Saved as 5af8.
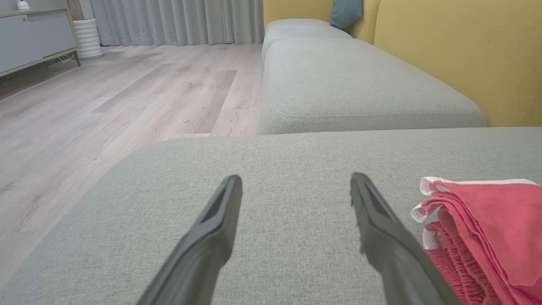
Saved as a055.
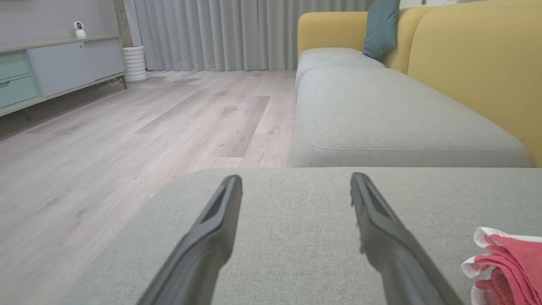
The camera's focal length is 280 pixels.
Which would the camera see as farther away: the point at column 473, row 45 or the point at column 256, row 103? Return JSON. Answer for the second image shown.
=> {"value": "point at column 256, row 103"}
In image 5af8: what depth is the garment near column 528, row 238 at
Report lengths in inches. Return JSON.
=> {"value_in": 7.1}
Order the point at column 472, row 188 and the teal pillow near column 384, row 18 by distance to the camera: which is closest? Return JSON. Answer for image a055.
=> {"value": "point at column 472, row 188"}
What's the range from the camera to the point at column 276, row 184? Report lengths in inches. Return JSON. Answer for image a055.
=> {"value_in": 17.2}
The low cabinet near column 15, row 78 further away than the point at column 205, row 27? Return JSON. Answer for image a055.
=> {"value": false}
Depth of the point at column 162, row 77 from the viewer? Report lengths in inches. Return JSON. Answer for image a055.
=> {"value_in": 136.9}
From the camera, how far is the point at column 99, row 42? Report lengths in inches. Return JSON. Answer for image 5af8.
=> {"value_in": 119.0}
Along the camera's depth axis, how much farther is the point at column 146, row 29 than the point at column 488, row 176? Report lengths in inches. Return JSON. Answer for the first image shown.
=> {"value_in": 128.0}
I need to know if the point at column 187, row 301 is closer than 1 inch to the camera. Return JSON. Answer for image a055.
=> {"value": false}
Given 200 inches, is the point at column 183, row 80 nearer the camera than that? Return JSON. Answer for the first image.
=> {"value": true}
